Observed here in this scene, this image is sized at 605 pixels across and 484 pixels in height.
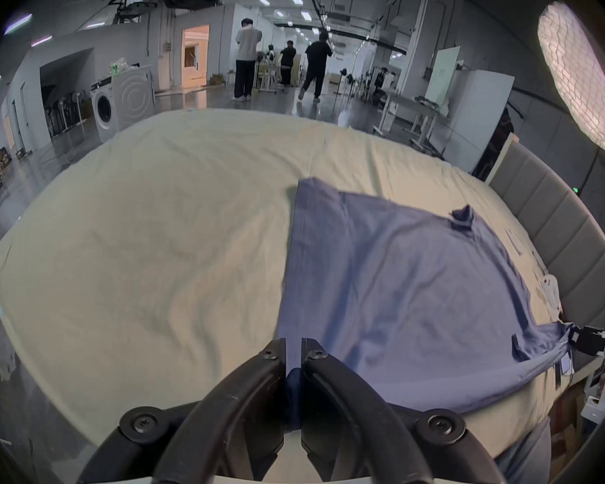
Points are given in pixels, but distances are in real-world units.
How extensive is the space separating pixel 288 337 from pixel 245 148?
49.4cm

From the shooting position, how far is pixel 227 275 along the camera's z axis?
249 mm

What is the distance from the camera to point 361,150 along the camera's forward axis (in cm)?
64.8

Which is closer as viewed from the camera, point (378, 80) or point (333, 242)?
point (333, 242)

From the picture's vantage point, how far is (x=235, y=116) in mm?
759

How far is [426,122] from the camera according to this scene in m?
2.810

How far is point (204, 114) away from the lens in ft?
2.495

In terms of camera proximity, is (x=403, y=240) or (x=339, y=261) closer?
(x=339, y=261)

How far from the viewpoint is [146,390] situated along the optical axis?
0.133 meters

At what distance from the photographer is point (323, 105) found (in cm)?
380.7

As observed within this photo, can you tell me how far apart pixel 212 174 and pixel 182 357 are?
0.362 metres

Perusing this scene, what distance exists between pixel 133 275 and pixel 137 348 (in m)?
0.106

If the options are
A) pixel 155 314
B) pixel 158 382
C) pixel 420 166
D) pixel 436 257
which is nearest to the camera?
pixel 158 382

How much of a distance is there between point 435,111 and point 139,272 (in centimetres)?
378.3

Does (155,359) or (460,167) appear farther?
(460,167)

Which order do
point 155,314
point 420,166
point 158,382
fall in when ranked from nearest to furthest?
point 158,382, point 155,314, point 420,166

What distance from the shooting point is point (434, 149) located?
10.291ft

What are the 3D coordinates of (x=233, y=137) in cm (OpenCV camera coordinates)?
(-21.3, -33.1, 56.8)

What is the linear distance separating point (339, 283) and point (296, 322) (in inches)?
3.27

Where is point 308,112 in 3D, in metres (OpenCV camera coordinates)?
(0.126, -2.249, 3.129)

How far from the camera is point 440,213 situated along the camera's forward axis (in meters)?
0.473

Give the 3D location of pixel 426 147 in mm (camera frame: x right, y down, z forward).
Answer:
(2229, -1708, 3028)
